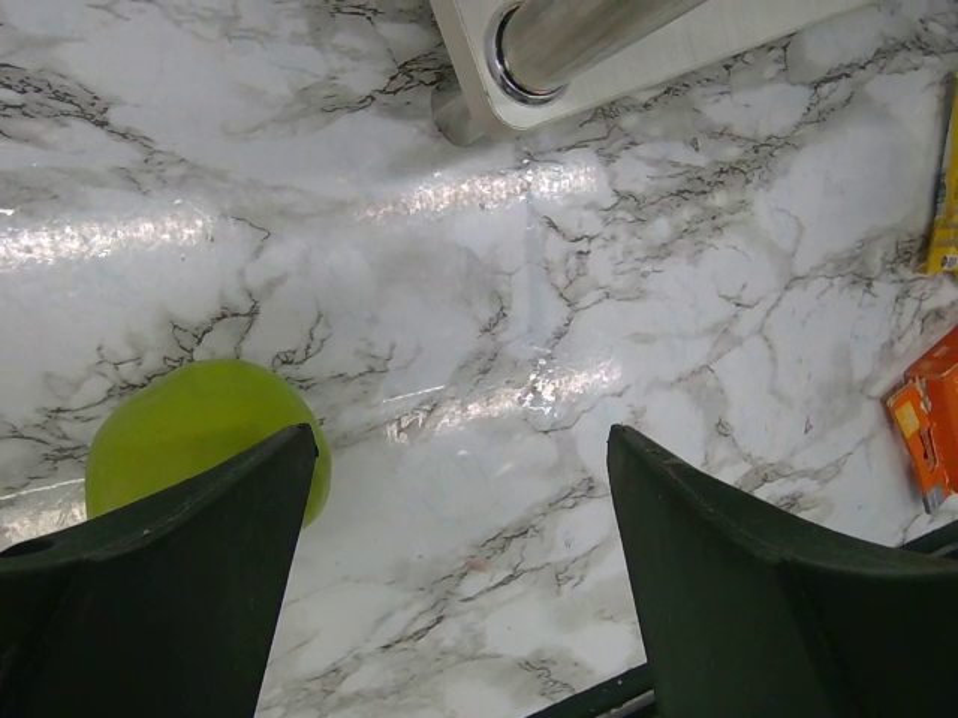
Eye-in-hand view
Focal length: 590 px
Suppose the orange pack at 922,407 is to be moved into the green fruit at 204,412's column of the photo. Is the needed shift toward the left?

Yes.

Suppose someone stood far beyond both objects, looking straight back toward the camera. Which would be farther from them, the green fruit at 204,412 or the orange pack at 922,407?

The green fruit.

Suppose the orange pack at 922,407 and a cup placed at the exact middle of the image trade positions. Which way does the orange pack at 922,407 travel, right or left?

Left.

If you cut the picture in two and binned the half without the green fruit at 204,412, which half, left or right, did you bin?

Right.

